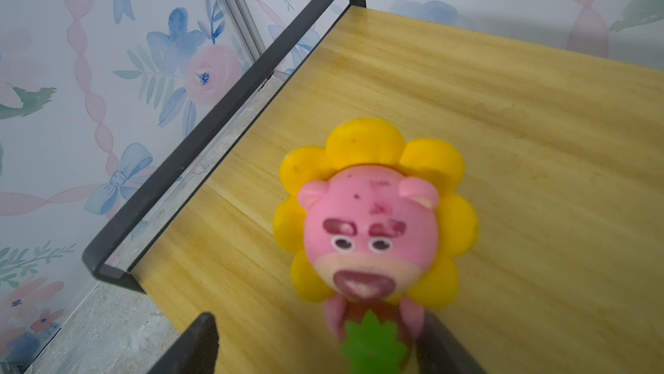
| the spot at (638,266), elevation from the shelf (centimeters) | 0.0 |
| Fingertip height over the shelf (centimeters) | 1.9 |
